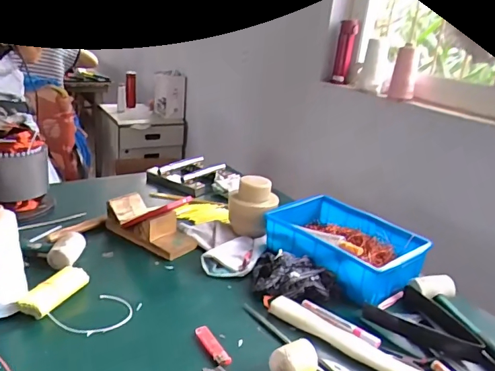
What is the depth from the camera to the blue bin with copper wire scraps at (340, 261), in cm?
91.4
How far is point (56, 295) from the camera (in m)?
0.696
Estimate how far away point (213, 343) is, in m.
0.651
